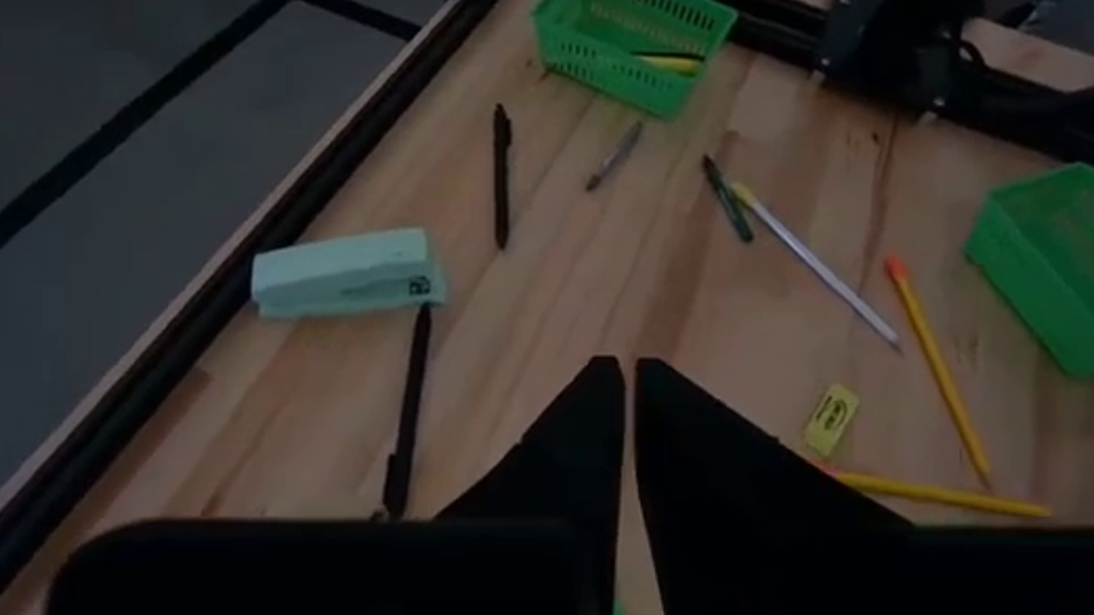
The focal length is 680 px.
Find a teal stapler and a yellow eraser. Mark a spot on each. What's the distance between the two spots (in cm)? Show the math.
Teal stapler: pixel (372, 271), depth ≈ 42.2 cm
Yellow eraser: pixel (834, 412), depth ≈ 45.0 cm
Offset in the image plane ≈ 31.2 cm
Depth offset = 45.0 - 42.2 = 2.8 cm
Straight-line distance = sqrt(offset in the image plane^2 + depth offset^2) = sqrt(31.2^2 + 2.8^2) = 31.3 cm
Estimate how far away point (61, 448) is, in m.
0.374
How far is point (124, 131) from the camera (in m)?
1.586
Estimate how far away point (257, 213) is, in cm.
47.9
